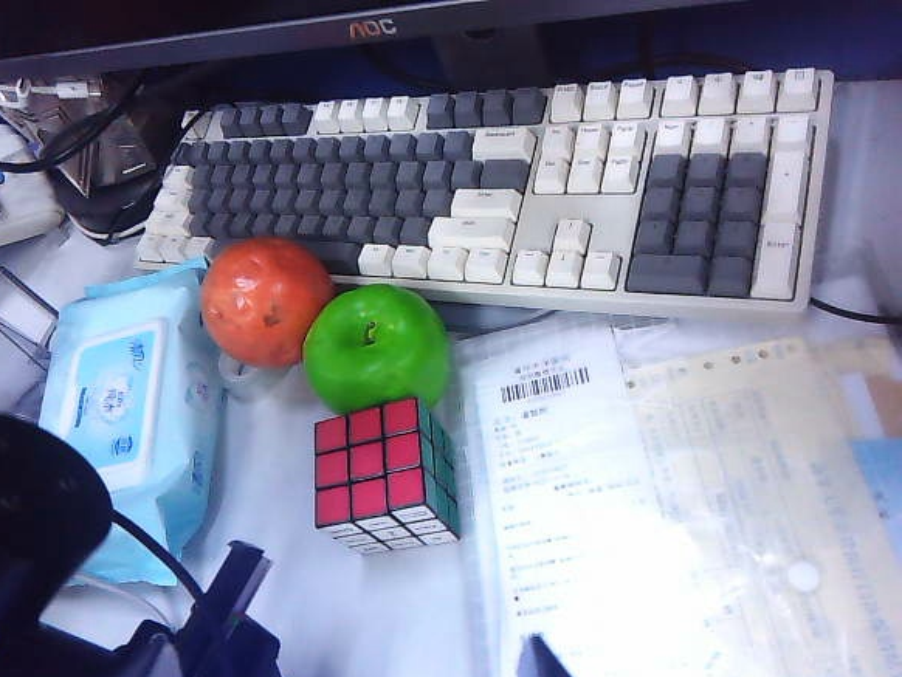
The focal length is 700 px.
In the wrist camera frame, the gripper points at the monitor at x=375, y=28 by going up.
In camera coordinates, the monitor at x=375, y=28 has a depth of 305 millimeters.
